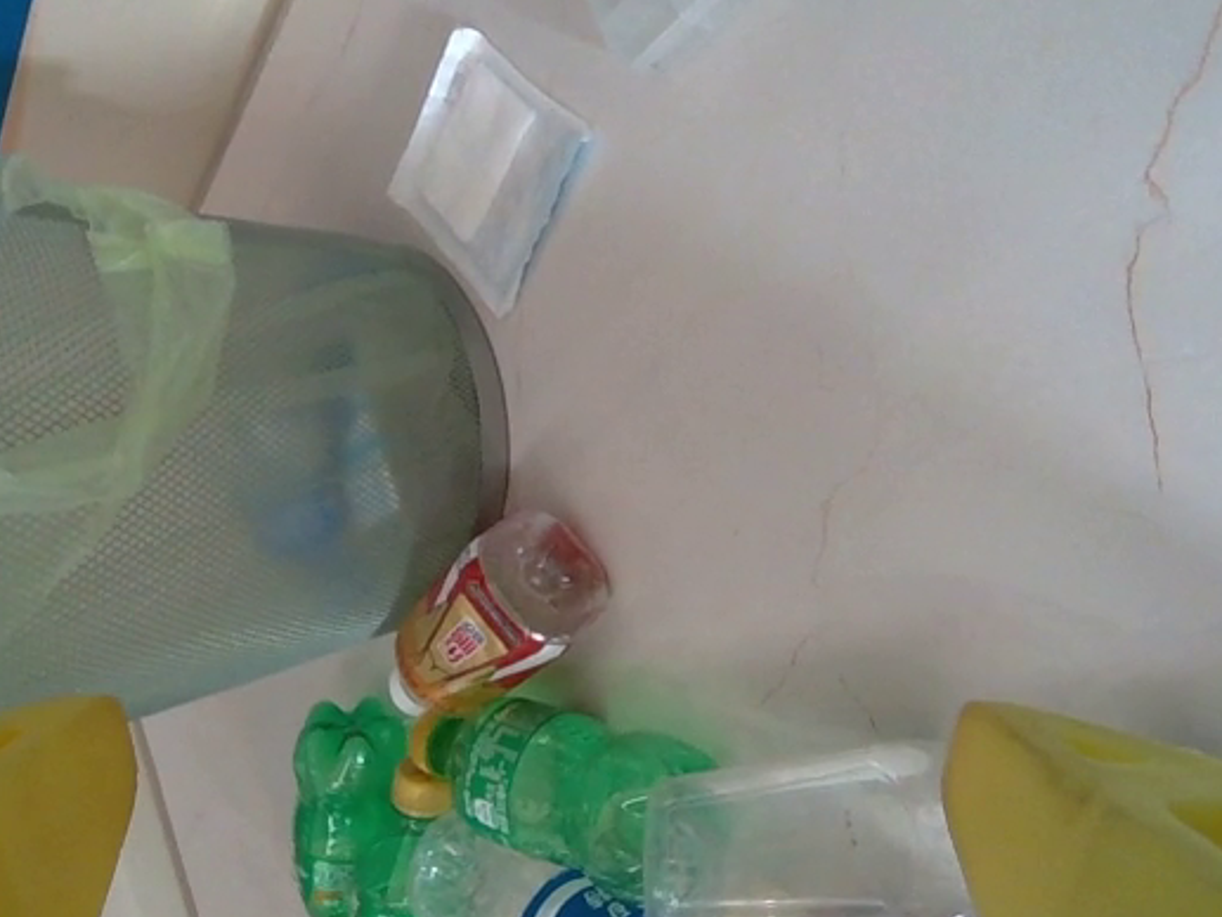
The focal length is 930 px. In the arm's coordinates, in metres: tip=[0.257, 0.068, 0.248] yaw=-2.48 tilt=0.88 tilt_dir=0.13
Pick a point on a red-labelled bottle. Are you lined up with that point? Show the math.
Red-labelled bottle: at (483, 615)
Going straight down, the gripper lands at: (1153, 502)
Error right in the picture ~ -0.215 m
Error up in the picture ~ -0.066 m
Picture right, in the arm's axes = (cos(yaw), sin(yaw)) = (cos(-2.48), sin(-2.48)) = (-0.789, -0.614)
Picture up, in the arm's axes = (-sin(yaw), cos(yaw)) = (0.614, -0.789)
Move = error right * picture right + error up * picture up = -0.215 * (-0.789, -0.614) + (-0.066) * (0.614, -0.789) = (0.129, 0.184) m
New position = tip + move = (0.257, 0.068) + (0.129, 0.184) = (0.386, 0.252) m
Distance to move = sqrt(0.129**2 + 0.184**2) = 0.225 m
Lined up (within 0.02 m)? 0.225 >= 0.02, so no
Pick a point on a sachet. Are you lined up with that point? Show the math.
Sachet: at (492, 168)
Going straight down, the gripper lands at: (1153, 502)
Error right in the picture ~ -0.272 m
Error up in the picture ~ 0.127 m
Picture right, in the arm's axes = (cos(yaw), sin(yaw)) = (cos(-2.48), sin(-2.48)) = (-0.789, -0.614)
Picture up, in the arm's axes = (-sin(yaw), cos(yaw)) = (0.614, -0.789)
Move = error right * picture right + error up * picture up = -0.272 * (-0.789, -0.614) + 0.127 * (0.614, -0.789) = (0.293, 0.067) m
New position = tip + move = (0.257, 0.068) + (0.293, 0.067) = (0.550, 0.135) m
Distance to move = sqrt(0.293**2 + 0.067**2) = 0.301 m
Lined up (within 0.02 m)? 0.301 >= 0.02, so no
